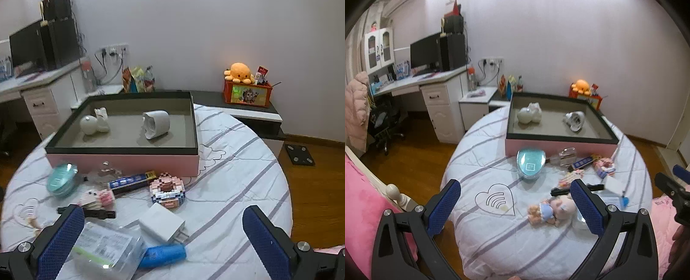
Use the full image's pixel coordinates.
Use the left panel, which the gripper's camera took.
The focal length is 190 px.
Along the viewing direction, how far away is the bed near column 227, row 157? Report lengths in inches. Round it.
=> 14 in
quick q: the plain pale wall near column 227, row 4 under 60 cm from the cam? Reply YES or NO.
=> NO
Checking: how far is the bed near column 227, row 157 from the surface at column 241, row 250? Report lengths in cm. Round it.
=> 18 cm
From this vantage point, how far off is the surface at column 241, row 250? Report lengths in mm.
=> 202 mm
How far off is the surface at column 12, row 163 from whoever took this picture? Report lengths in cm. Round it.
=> 138 cm
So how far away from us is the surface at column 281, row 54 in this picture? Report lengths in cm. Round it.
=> 119 cm
